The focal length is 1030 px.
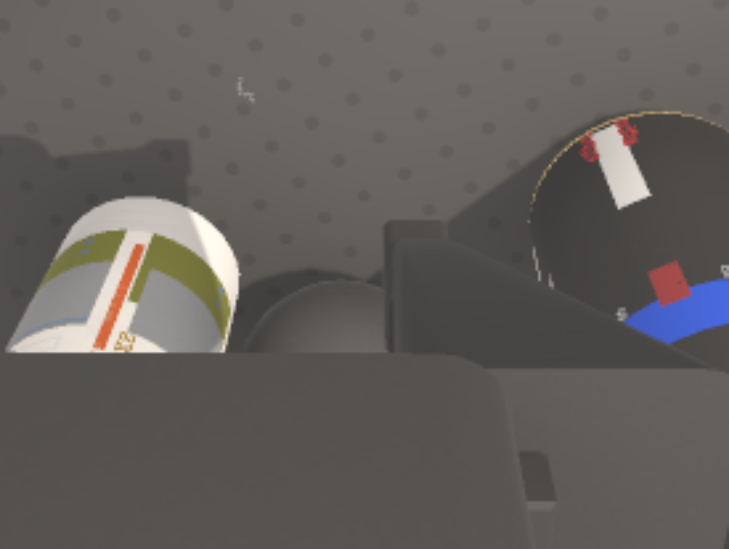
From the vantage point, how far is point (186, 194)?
0.241 m

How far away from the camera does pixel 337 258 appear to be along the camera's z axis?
0.818 ft

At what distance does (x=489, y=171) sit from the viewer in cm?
23.5

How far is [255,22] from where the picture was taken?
0.217 meters

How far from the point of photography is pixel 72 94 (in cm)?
22.7

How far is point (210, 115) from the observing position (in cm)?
22.9
